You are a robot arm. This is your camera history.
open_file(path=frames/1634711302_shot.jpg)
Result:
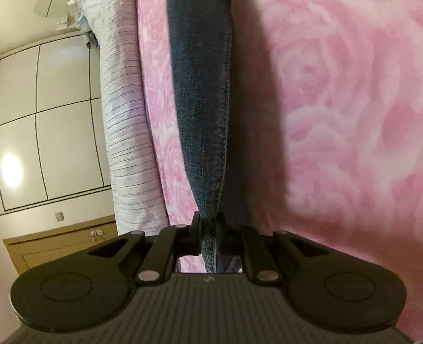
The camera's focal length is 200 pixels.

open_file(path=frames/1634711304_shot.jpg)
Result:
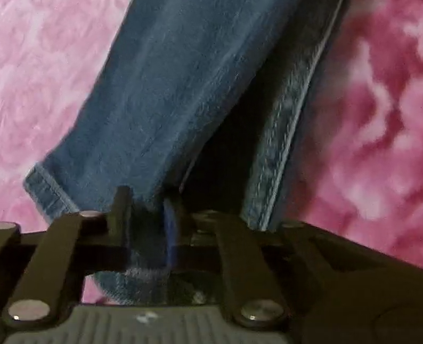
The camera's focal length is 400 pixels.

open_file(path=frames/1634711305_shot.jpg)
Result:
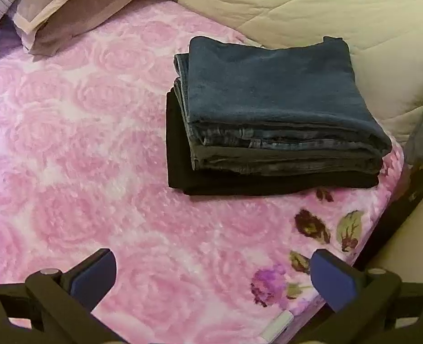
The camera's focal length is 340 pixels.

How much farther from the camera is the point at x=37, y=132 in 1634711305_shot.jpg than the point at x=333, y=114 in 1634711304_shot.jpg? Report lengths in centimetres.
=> 38.9
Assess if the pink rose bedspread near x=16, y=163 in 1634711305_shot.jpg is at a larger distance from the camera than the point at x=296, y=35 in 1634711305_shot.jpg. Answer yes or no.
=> No.
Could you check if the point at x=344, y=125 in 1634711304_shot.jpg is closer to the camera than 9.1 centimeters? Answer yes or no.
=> No.
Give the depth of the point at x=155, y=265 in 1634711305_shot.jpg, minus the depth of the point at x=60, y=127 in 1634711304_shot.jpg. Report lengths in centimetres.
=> 13.1
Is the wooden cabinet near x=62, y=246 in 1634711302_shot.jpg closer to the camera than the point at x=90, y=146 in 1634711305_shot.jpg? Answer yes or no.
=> No.
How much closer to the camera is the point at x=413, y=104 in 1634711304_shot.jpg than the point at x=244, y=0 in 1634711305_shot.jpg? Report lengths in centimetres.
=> 57.9
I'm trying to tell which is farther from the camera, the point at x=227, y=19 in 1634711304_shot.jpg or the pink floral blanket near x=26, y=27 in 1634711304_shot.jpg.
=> pink floral blanket near x=26, y=27 in 1634711304_shot.jpg
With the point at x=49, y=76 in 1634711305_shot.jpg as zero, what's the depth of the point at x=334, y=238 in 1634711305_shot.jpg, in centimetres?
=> -17.0
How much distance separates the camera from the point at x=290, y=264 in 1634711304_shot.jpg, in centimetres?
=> 9.1
